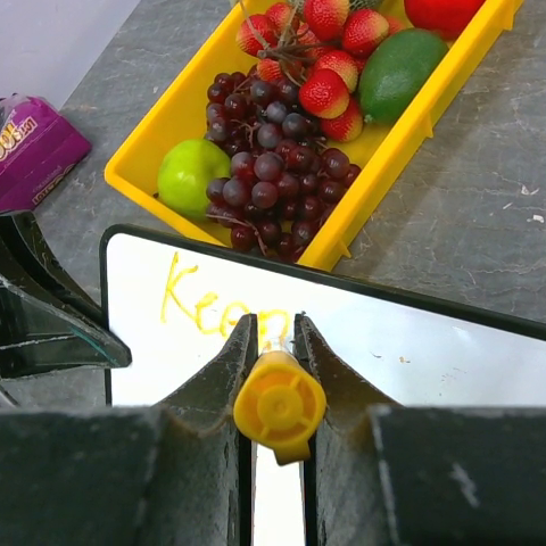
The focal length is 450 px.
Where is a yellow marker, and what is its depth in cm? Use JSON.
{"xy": [279, 410], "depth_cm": 7.6}
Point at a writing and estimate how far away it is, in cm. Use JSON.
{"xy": [274, 323], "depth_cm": 22.5}
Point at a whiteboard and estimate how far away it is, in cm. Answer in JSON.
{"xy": [178, 295], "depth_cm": 25.1}
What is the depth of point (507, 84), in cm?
37.6
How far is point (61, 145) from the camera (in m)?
0.516
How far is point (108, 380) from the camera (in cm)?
29.8
